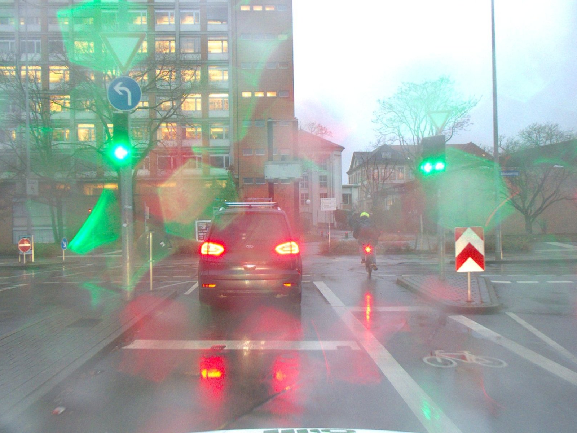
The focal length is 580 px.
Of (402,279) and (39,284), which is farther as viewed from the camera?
(39,284)

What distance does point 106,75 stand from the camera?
10154mm

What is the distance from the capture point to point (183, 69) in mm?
10475

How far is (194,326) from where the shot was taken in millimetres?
9176

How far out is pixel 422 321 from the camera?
10290mm

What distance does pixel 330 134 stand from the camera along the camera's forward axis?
13.7m

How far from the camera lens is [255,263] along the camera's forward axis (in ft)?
31.2

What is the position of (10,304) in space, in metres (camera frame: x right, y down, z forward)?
(-12.32, 3.70, 25.65)

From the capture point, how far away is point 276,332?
9414 millimetres

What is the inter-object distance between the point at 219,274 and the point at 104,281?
7.58 ft

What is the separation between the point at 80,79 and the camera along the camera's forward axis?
1006 centimetres

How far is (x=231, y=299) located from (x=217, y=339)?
654 mm

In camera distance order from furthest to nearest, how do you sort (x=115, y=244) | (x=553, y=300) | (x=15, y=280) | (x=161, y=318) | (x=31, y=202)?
1. (x=115, y=244)
2. (x=31, y=202)
3. (x=15, y=280)
4. (x=553, y=300)
5. (x=161, y=318)

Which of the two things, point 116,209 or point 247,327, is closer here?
point 247,327

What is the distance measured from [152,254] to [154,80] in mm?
3161

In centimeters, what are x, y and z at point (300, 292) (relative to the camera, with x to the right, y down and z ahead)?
(20, 118, 956)

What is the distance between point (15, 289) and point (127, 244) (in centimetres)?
2289

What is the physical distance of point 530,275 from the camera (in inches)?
394

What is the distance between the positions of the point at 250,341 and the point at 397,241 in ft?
10.5

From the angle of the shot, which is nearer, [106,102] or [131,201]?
[106,102]

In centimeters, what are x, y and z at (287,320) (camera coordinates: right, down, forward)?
(-1, 161, 943)

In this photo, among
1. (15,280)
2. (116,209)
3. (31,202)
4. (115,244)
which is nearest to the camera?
(15,280)

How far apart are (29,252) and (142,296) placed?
59.2ft
